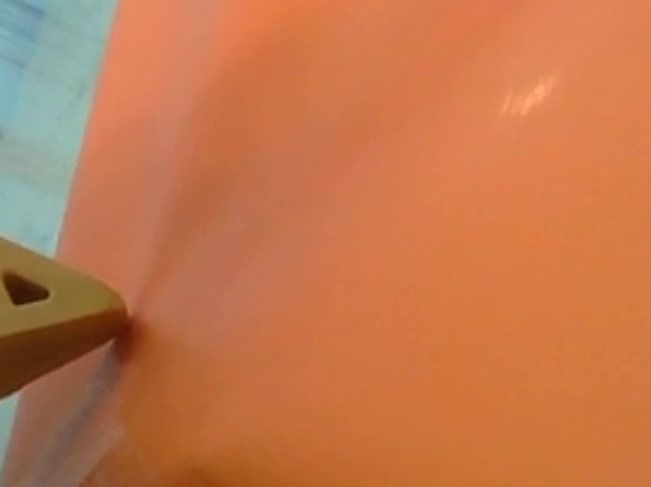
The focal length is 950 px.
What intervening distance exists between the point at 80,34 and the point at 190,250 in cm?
47.0

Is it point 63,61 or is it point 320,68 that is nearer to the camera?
point 320,68

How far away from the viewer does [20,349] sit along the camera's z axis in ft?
0.402

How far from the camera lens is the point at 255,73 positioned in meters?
0.122

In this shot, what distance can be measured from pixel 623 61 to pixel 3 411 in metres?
0.406

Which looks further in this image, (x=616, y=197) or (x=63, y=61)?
(x=63, y=61)

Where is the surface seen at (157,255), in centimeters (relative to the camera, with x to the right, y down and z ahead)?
(-2.4, 0.2, 13.4)

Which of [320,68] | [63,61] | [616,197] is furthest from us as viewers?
[63,61]

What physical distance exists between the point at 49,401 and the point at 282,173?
67mm

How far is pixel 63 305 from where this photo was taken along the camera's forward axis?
12.3 centimetres

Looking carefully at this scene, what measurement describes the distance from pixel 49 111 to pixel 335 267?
0.513 m

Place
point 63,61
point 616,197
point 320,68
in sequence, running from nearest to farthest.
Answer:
1. point 616,197
2. point 320,68
3. point 63,61

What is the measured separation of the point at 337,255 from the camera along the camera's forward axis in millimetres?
89

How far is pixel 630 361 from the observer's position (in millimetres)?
59

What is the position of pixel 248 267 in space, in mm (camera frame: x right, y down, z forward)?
(-9, 3, 106)

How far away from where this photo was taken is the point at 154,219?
0.463 ft

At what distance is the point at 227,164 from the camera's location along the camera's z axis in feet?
0.402

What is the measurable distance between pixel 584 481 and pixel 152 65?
0.128m

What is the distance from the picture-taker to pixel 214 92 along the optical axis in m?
0.133

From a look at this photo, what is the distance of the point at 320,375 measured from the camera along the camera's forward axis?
0.083 meters

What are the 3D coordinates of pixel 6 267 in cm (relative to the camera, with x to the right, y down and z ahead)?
(-4.2, 0.3, 12.1)
